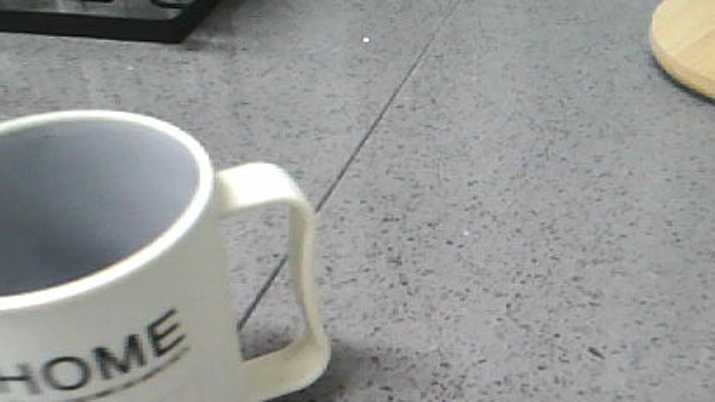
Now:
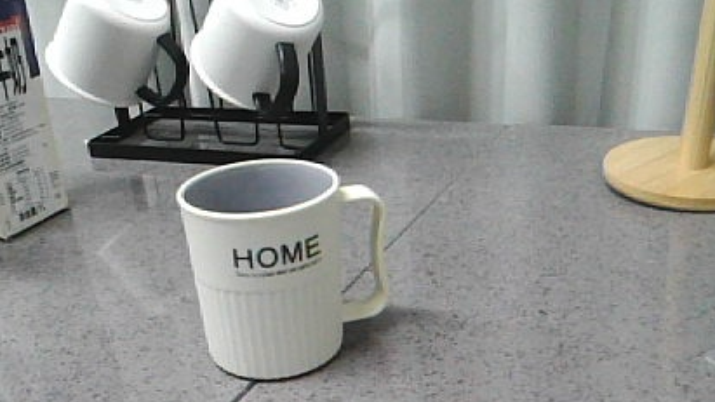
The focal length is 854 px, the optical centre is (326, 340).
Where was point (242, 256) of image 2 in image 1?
[12, 375]
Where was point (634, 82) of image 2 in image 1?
out of view
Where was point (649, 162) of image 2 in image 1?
out of view
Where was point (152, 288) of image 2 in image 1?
out of view
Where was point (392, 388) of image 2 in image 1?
out of view
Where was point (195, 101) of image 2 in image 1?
out of view
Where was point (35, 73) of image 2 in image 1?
out of view
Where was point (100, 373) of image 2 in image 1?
out of view
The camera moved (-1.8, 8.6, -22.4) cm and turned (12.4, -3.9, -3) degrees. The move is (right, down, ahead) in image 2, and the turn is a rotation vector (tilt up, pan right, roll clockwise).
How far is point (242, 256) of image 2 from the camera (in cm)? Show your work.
In image 1: (12, 375)
Lens distortion: small
Without the rotation = (12, 375) rotated by (-12.4, 3.9, 3) degrees = (62, 546)
Parallax in y = 546 - 256 = 290 px
Pixels from centre = 546 - 340 = 206 px
Depth = (focal length × move down - pixels from centre × move ahead) / parallax = (854 × 8.6 - 206 × (-22.4)) / 290 = (7344.4 - (-4614.4)) / 290 = 11958.8 / 290 = 41.2 cm
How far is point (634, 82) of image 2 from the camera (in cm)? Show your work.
In image 1: out of view, so can't triangulate
Estimated depth ≈ 76.9 cm
